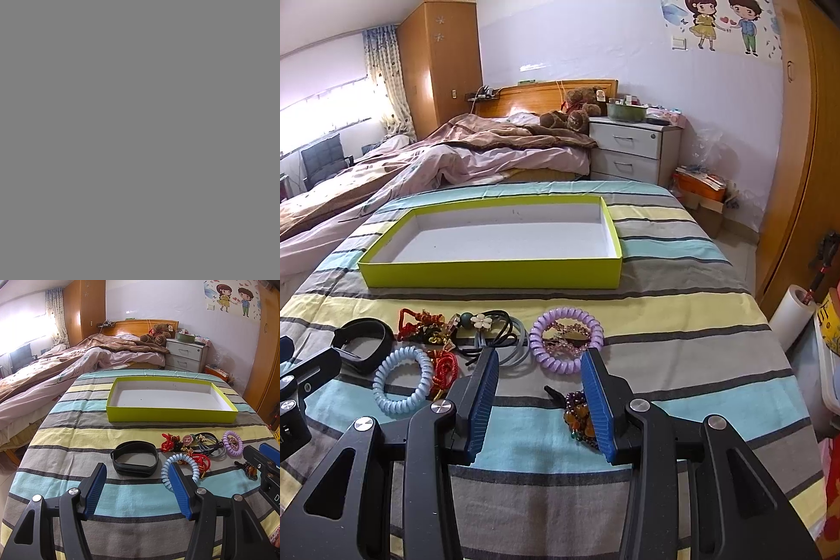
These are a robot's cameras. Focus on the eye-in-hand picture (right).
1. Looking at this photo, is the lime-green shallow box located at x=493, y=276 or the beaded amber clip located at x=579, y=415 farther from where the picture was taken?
lime-green shallow box
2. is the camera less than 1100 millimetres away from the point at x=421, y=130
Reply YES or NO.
NO
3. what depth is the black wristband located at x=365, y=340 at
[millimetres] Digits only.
190
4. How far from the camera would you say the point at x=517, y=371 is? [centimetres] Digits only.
17.6
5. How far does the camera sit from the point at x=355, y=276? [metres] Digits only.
0.265
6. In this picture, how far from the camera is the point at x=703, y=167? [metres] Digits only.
1.322
